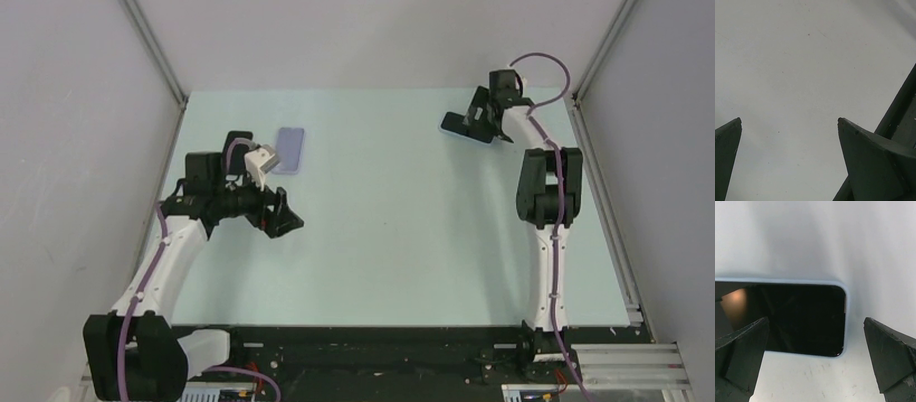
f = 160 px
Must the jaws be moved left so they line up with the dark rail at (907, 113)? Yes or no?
No
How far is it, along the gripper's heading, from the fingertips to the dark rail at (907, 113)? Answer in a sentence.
It's 143 mm.
